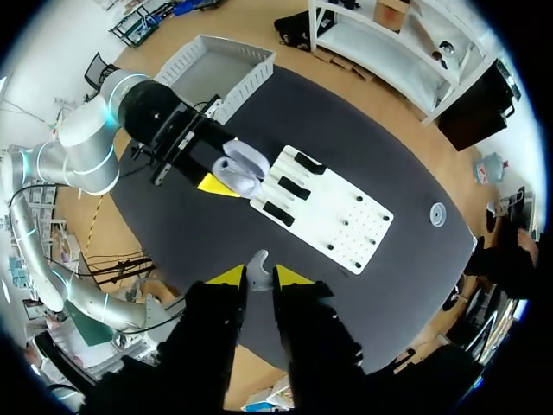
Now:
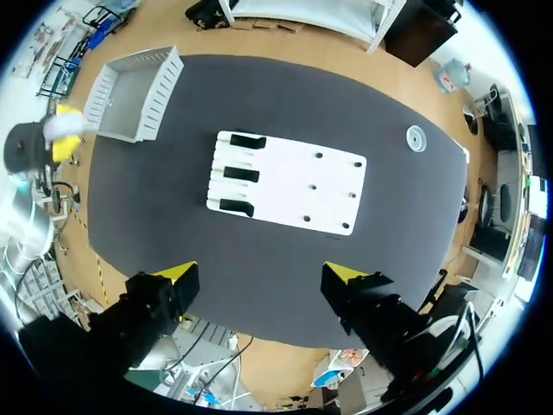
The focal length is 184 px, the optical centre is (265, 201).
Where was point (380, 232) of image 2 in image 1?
[382, 281]
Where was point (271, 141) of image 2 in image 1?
[327, 172]
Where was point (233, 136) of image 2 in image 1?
[299, 154]
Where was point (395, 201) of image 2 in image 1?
[403, 259]
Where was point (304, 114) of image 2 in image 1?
[360, 161]
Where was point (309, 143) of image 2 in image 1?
[355, 185]
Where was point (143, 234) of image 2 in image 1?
[173, 201]
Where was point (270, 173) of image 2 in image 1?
[317, 197]
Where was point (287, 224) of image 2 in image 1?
[312, 245]
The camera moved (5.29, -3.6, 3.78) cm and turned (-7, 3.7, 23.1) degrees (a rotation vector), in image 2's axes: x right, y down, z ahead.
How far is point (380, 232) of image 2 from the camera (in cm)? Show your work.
Same point in image 1: (382, 281)
Lens distortion: too large to triangulate
Depth ≈ 33.2 cm
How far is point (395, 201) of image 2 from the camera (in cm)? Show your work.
Same point in image 1: (403, 259)
Lens distortion: too large to triangulate
Depth ≈ 32.1 cm
